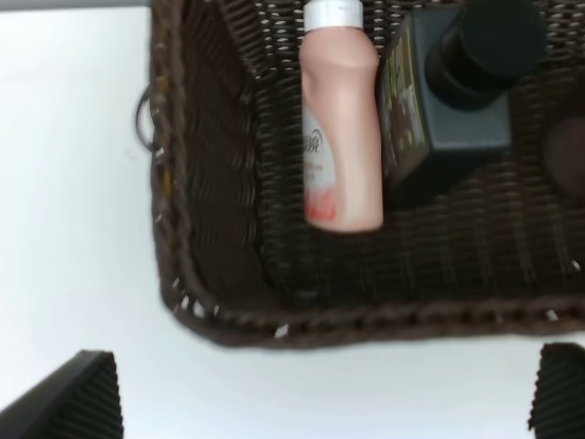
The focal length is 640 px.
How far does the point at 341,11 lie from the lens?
279mm

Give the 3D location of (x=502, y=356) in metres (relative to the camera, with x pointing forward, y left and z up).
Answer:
(0.330, -0.108, -0.070)

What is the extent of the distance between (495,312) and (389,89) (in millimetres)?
103

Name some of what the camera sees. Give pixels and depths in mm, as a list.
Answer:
- pink bottle (339, 113): 278 mm
- black pump bottle (451, 82): 226 mm

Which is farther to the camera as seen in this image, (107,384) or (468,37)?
(468,37)

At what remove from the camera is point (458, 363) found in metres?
0.330

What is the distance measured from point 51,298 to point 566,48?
1.000 ft

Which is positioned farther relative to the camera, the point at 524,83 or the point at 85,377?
the point at 524,83

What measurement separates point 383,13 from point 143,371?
221 mm

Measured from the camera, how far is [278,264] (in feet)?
1.126

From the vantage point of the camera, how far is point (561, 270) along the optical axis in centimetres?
33.2

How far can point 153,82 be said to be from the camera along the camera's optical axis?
0.263 m

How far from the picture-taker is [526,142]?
1.143 ft

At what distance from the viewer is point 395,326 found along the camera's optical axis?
0.239m

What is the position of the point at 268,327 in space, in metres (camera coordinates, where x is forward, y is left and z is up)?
(0.239, 0.009, -0.040)

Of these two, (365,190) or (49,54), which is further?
(49,54)

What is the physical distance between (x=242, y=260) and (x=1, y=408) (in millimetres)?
143

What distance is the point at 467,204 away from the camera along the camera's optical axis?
34.2 centimetres
